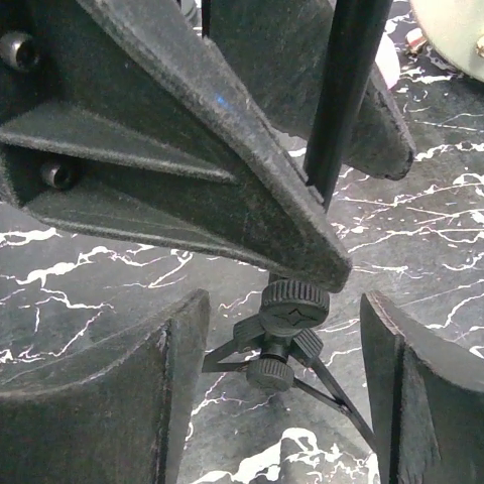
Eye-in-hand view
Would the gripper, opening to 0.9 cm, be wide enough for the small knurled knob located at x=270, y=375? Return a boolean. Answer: False
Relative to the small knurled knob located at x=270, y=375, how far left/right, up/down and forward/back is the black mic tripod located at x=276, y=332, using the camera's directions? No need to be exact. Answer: Right: 0 cm, then up: 2 cm, then back: 0 cm
